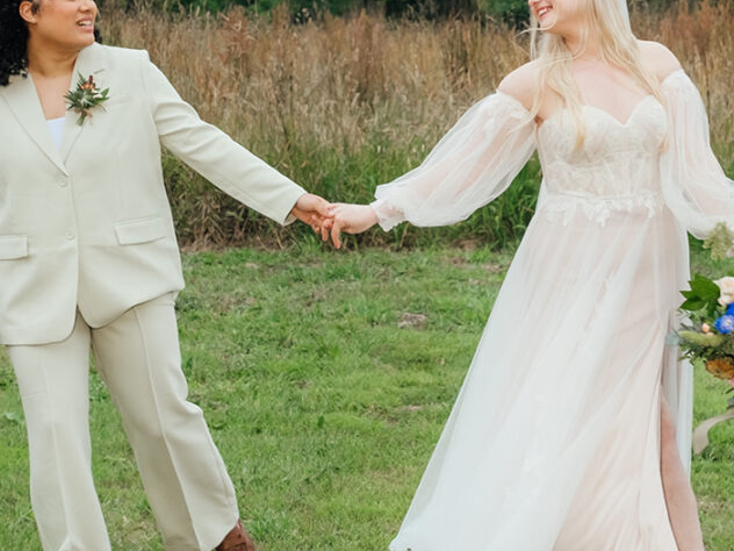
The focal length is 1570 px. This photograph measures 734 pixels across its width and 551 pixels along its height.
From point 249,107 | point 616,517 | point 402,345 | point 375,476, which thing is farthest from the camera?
point 249,107

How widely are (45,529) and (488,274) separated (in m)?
5.56

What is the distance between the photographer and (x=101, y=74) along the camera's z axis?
4740 millimetres

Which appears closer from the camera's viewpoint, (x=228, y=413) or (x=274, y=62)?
(x=228, y=413)

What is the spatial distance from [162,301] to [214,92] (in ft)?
24.1

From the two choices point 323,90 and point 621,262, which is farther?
point 323,90

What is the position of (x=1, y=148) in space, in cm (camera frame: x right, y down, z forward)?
(-108, -38, 461)

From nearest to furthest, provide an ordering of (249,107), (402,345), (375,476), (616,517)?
1. (616,517)
2. (375,476)
3. (402,345)
4. (249,107)

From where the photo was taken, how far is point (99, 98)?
4.64 m

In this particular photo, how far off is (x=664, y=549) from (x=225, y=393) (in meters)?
3.30

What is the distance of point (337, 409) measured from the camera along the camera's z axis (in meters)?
7.14

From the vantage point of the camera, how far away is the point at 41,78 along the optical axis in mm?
4722

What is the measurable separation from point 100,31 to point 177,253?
380 inches

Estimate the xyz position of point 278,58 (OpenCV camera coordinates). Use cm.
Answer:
(-72, -174, 1253)

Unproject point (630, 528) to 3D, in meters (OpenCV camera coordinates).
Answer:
(0.73, 0.70, 4.45)

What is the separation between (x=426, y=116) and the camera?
1197 cm

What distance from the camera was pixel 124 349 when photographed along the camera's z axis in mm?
4753

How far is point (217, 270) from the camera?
33.1 feet

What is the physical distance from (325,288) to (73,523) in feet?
16.5

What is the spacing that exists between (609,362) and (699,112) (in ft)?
2.52

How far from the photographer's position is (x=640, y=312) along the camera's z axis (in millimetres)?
4604

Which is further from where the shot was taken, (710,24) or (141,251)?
(710,24)

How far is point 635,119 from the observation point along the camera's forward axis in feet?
14.8
